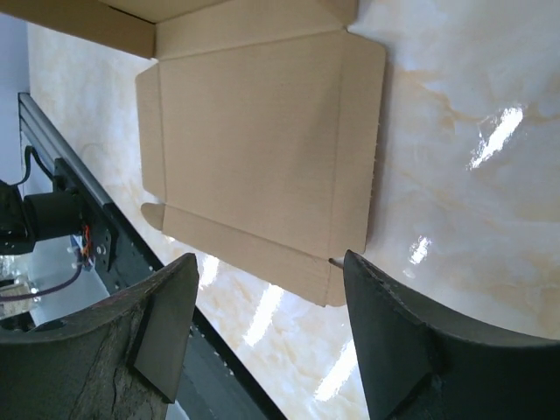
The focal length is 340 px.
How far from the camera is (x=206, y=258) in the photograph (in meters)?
0.310

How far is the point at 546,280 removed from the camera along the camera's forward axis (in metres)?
0.142

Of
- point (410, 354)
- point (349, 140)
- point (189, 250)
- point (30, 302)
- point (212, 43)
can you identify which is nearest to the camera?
point (410, 354)

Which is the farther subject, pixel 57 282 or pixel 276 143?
pixel 57 282

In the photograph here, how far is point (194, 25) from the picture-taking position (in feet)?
0.862

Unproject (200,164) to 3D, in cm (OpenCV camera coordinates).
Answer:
(-6.7, -4.0, 29.0)

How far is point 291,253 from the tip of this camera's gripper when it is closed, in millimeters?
89

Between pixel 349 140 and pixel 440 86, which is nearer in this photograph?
pixel 440 86

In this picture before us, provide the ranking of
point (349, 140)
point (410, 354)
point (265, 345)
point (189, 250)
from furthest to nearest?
1. point (189, 250)
2. point (265, 345)
3. point (349, 140)
4. point (410, 354)

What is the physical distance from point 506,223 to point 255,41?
18.1 centimetres

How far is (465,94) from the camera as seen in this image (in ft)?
0.492

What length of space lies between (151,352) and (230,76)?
0.205m

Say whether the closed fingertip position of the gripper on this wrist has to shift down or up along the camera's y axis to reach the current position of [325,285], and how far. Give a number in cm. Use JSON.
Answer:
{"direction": "down", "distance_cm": 2.6}

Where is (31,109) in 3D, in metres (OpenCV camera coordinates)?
(-0.427, -0.177, 0.583)

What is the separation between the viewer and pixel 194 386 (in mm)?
358

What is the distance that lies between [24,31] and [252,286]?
0.619m

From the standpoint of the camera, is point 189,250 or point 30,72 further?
point 30,72

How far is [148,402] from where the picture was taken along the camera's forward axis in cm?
8.9

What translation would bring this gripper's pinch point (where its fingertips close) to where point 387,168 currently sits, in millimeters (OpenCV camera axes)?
(60, -44, 31)

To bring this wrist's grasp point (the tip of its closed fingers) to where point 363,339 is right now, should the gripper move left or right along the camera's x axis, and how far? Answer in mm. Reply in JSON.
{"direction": "right", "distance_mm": 32}

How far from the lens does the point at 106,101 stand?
0.390m

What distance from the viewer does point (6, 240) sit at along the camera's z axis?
15.51 inches

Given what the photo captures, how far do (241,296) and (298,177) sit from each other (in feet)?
0.398

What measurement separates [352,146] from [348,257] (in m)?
0.073

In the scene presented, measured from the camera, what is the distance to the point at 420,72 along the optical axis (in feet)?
0.526

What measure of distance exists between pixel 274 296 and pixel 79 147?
0.380 metres

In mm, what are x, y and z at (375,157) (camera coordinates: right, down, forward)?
(51, -29, 183)
